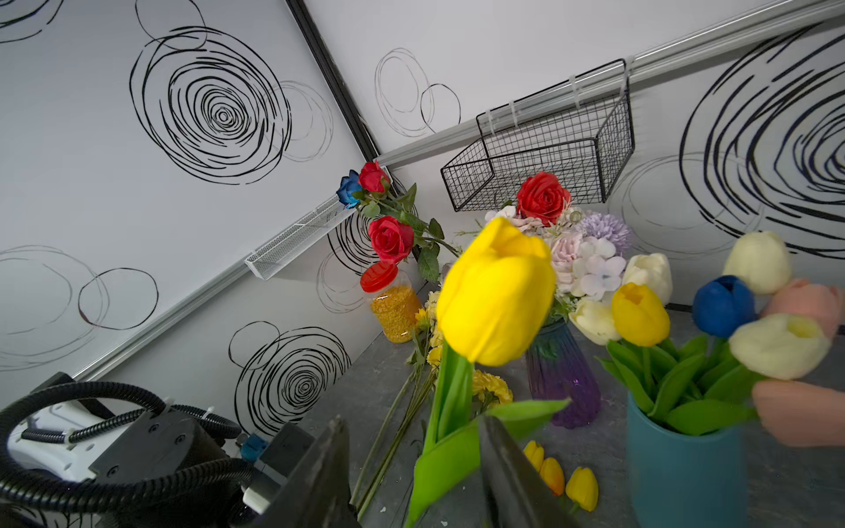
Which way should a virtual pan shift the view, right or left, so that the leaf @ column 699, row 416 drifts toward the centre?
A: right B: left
A: right

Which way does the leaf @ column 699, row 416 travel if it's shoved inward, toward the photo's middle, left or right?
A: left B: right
A: left

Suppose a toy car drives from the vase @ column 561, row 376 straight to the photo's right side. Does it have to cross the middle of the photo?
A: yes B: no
B: no

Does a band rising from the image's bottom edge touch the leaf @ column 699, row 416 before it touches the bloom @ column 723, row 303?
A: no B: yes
B: yes

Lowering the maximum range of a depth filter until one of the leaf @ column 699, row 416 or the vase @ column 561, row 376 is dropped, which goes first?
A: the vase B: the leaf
A: the vase

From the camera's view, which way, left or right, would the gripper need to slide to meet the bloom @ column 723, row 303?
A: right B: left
A: right

